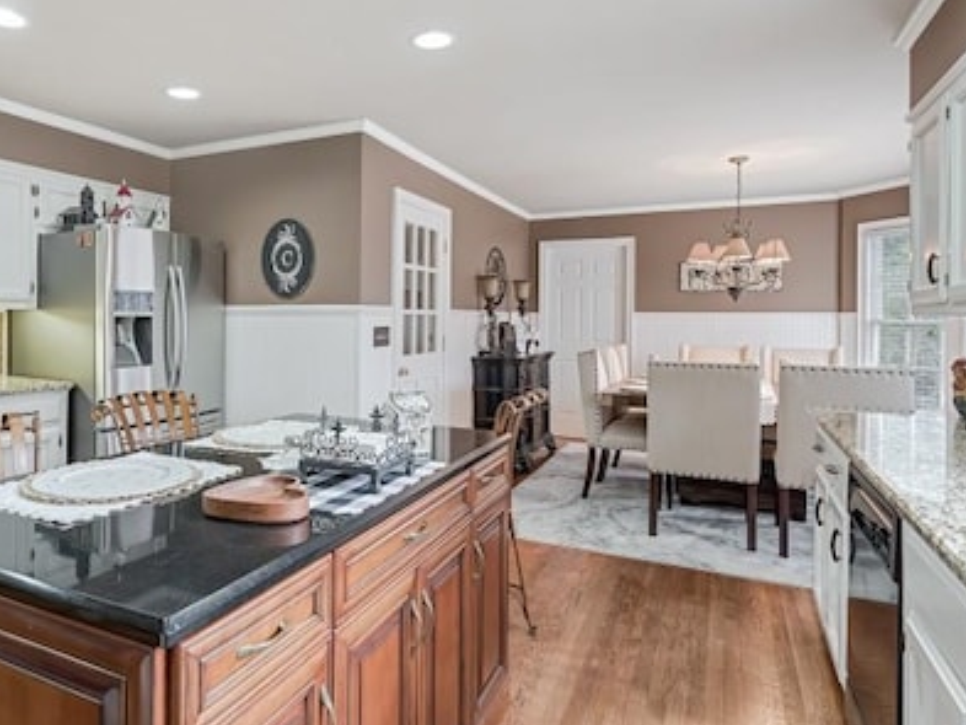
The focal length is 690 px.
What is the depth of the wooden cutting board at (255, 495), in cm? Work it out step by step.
Edge pixels: (201, 500), (310, 500)
True size ≈ 21.2 cm
Size in pixels = 310 − 201 = 109 px
Distance = focal length × true size ÷ size in pixels = 690 × 21.2 ÷ 109 = 134.2 cm
